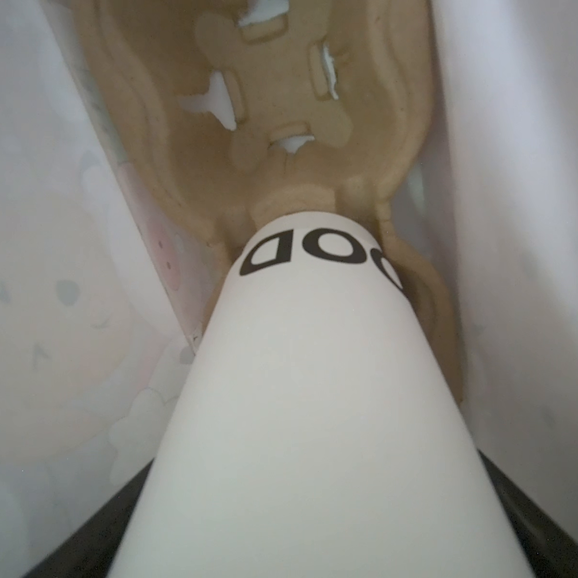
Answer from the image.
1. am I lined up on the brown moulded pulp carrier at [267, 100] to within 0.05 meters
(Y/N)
N
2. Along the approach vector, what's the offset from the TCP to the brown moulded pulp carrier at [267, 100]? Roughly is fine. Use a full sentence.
The axial distance from the jaws to the brown moulded pulp carrier at [267, 100] is 8 centimeters.
